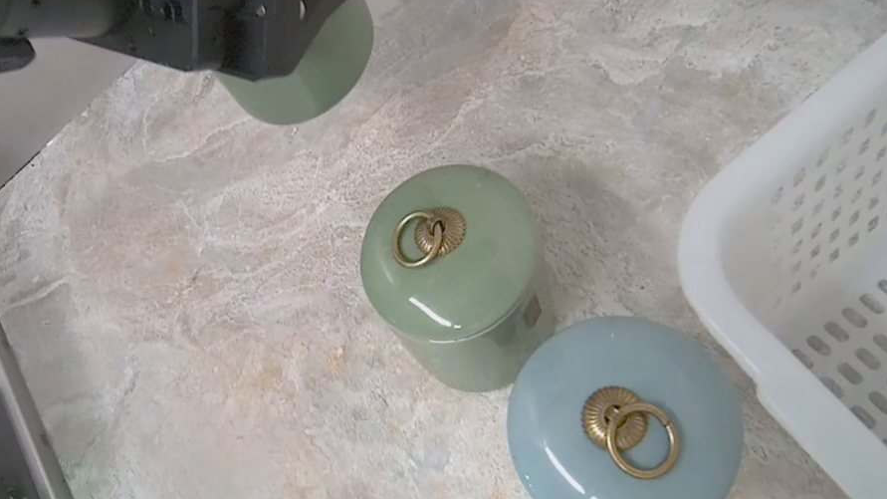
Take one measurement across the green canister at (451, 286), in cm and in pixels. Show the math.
Physical size ≈ 7.5 cm
Endpoints: (398, 333), (533, 217)
Size in the image = √((533 − 398)² + (333 − 217)²) = 178 px
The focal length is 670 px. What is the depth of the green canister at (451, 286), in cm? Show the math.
Distance = focal length × physical size ÷ size in the image = 670 × 7.5 ÷ 178 = 28.2 cm
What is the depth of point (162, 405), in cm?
42.9
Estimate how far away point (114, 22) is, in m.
0.245
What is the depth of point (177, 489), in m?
0.404
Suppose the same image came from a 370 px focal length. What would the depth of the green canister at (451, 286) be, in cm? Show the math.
Distance = focal length × physical size ÷ size in the image = 370 × 7.5 ÷ 178 = 15.6 cm
